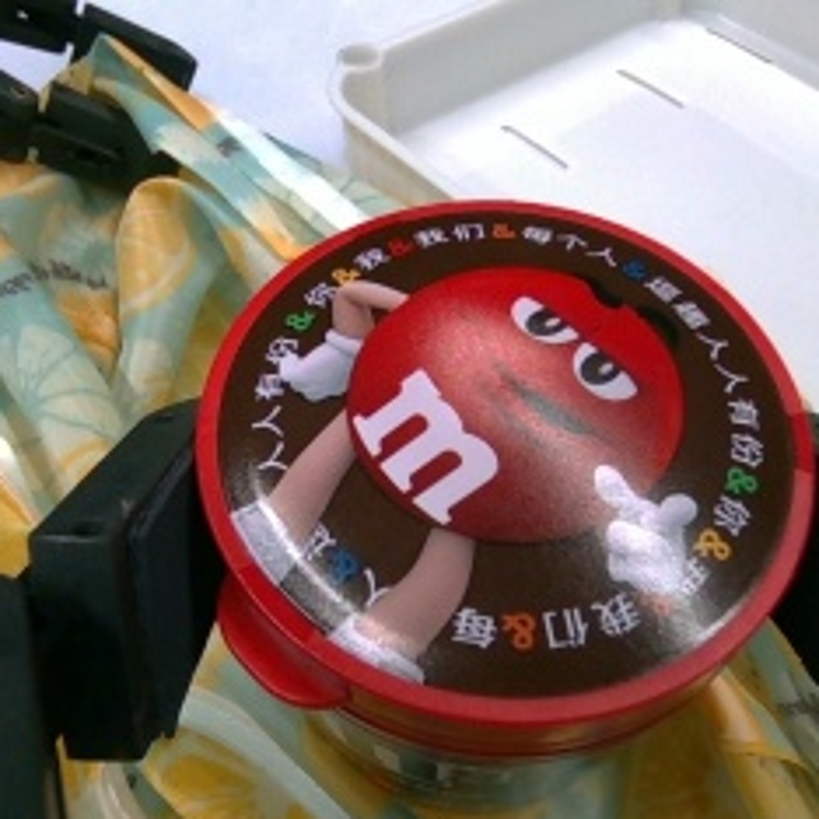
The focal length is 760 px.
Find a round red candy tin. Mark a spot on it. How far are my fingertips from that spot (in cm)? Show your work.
Where the fingertips would meet: pixel (478, 464), depth ≈ 11.2 cm
Round red candy tin: pixel (502, 474), depth ≈ 8.0 cm
Forward = object depth - fingertip depth = 8.0 - 11.2 = -3.2 cm
Right of the fingertips ≈ 0.0 cm
Down from the fingertips ≈ -0.1 cm
Distance = √(forward² + right² + down²) = √((-3.2)² + 0.0² + (-0.1)²) = 3.2 cm
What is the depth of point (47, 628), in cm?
6.9
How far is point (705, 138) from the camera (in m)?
0.287
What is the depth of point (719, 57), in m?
0.318
